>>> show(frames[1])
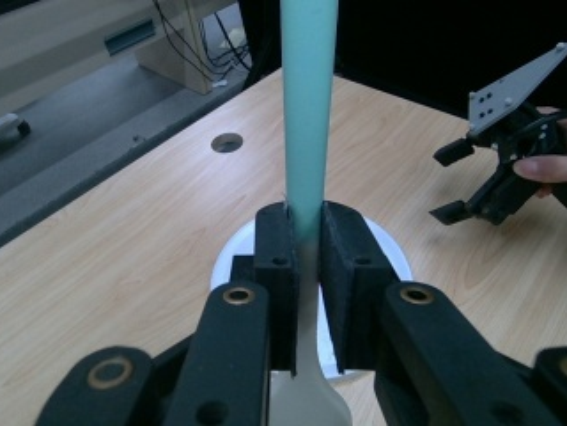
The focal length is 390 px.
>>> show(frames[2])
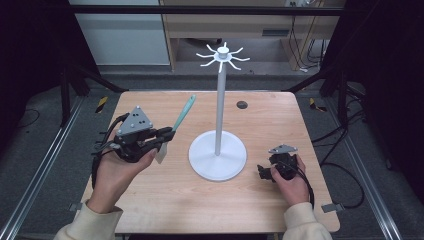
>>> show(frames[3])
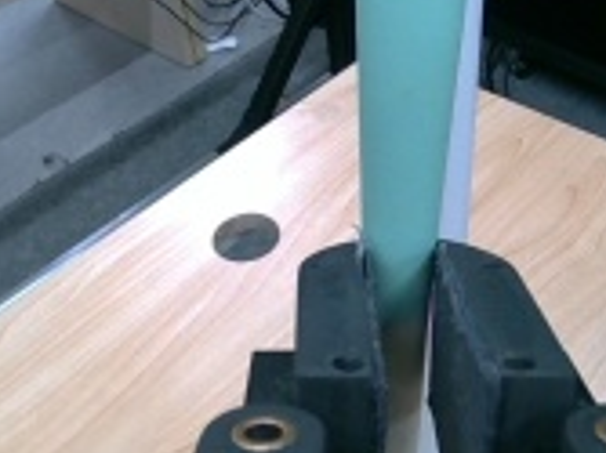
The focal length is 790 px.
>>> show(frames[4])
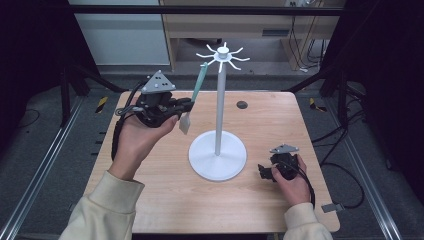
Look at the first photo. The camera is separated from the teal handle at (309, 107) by 8.2 cm.
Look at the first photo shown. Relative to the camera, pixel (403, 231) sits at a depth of 44.8 cm.
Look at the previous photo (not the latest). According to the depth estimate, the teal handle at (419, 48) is 8.2 cm from the camera.
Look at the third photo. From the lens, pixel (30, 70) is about 185.7 cm away.
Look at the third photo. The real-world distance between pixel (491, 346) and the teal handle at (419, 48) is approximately 3.1 cm.
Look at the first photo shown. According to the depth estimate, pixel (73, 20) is 121.6 cm from the camera.
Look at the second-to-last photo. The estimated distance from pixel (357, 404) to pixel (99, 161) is 158.1 cm.
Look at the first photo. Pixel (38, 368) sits 36.9 cm from the camera.
